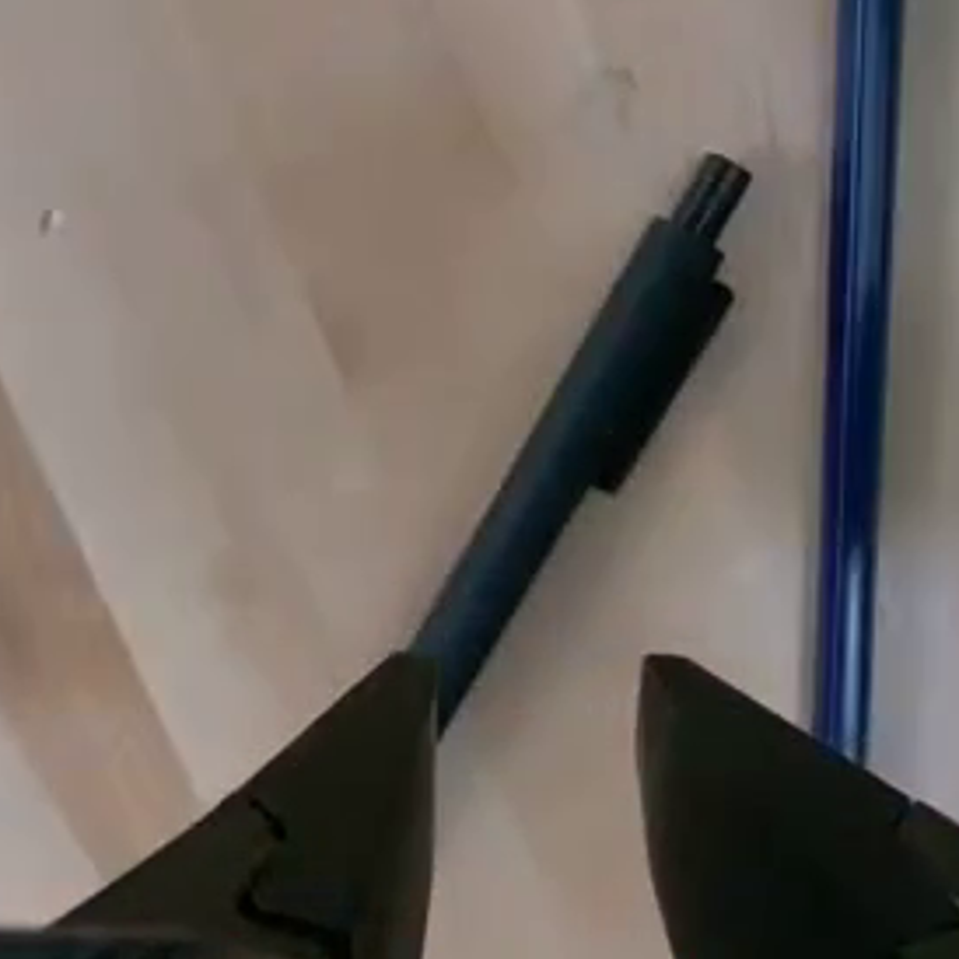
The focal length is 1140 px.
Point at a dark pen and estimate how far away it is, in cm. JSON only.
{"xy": [596, 428], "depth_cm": 13.9}
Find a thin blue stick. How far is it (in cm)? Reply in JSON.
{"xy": [855, 292], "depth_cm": 13.4}
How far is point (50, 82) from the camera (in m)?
0.14
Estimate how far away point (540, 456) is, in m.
0.14
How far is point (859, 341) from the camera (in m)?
0.14
